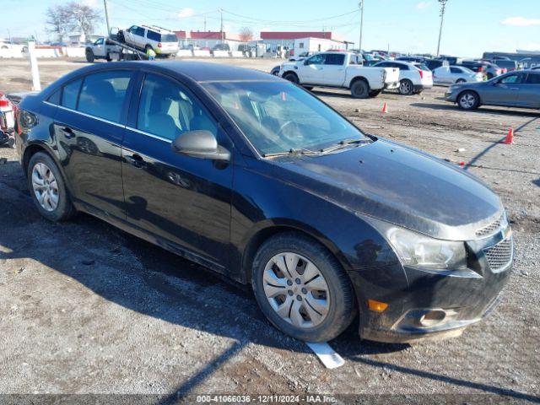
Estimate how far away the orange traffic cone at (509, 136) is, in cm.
1025.0
